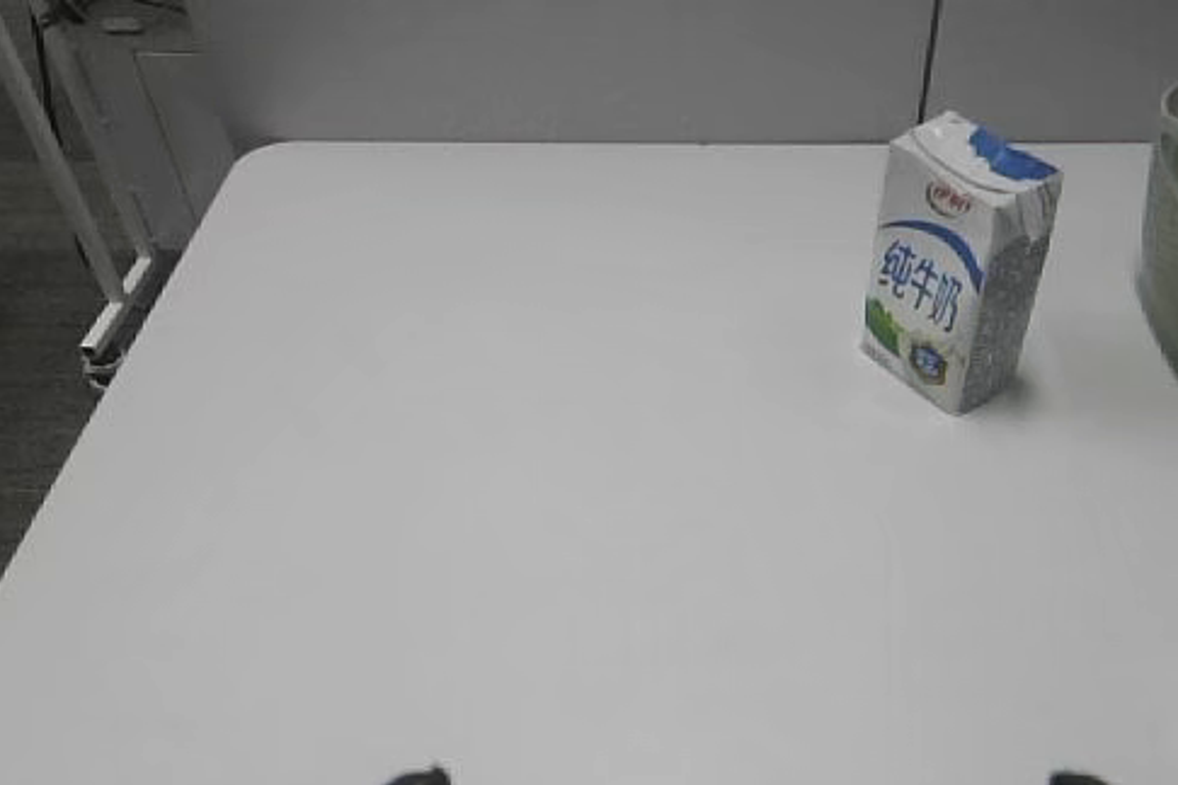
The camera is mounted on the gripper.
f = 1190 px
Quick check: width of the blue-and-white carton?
70 mm
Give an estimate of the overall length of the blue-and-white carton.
112 mm
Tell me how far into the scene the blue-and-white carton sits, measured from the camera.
464 mm
